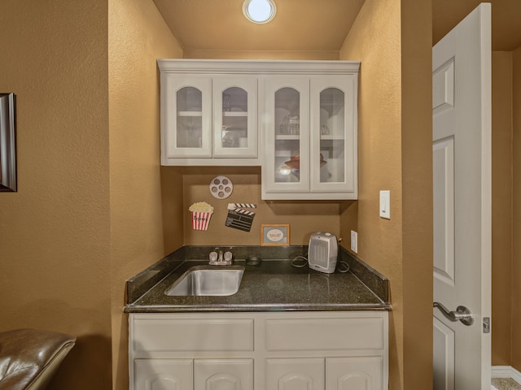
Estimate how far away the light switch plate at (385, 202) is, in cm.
122.5
